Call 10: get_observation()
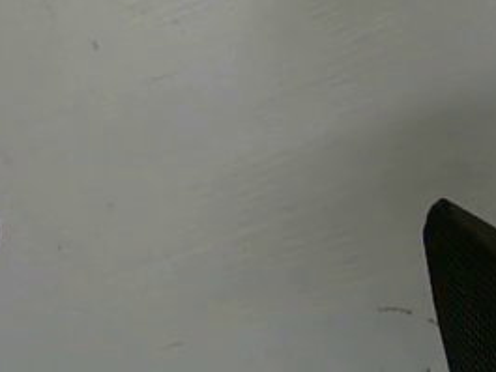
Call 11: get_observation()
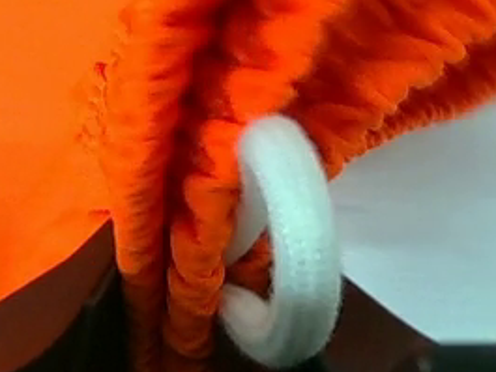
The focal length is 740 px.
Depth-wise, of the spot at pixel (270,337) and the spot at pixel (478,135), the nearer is the spot at pixel (270,337).
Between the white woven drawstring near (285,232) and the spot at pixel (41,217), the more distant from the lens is the spot at pixel (41,217).
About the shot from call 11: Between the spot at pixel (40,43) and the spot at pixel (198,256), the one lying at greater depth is the spot at pixel (40,43).
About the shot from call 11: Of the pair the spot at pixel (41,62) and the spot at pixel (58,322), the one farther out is the spot at pixel (41,62).
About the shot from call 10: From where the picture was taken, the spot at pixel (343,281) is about 359 millimeters away.
